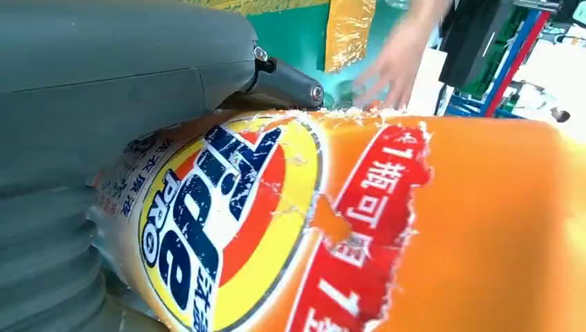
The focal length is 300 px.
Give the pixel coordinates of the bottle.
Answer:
(414, 229)

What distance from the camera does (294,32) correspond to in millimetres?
345
